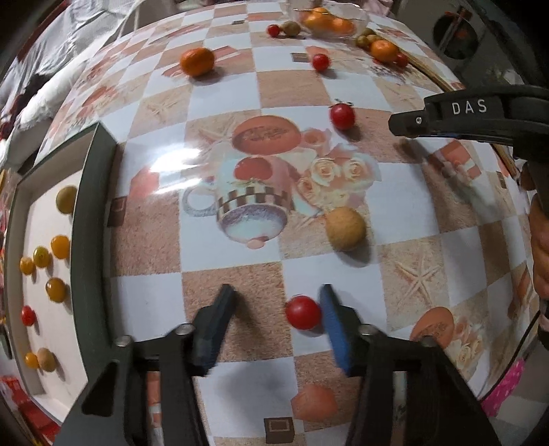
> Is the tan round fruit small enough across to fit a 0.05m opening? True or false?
true
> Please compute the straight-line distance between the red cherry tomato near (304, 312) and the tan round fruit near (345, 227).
0.05m
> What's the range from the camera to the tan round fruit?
0.12m
